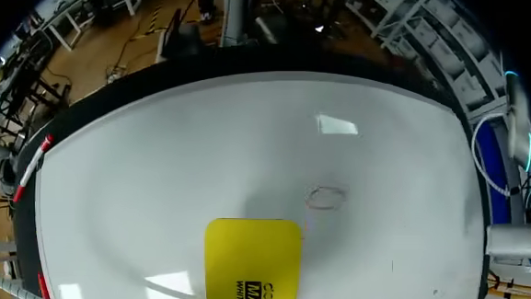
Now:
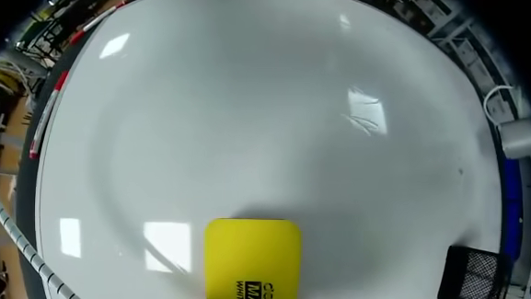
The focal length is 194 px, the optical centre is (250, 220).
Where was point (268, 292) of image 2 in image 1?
moved
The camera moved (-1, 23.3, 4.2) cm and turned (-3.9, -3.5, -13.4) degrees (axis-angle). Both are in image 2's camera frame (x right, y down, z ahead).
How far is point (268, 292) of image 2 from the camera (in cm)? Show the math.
Match in image 1: it moved, so can't triangulate
Estimated depth ≈ 9.0 cm
